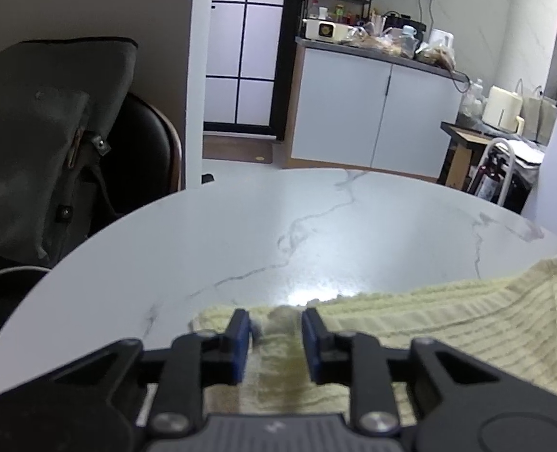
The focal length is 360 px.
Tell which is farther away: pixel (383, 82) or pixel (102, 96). Pixel (383, 82).
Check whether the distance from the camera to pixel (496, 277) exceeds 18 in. Nope.
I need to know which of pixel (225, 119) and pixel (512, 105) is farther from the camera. Pixel (225, 119).
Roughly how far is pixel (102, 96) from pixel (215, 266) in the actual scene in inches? 16.6 in.
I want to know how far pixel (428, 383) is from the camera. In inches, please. 2.9 in.
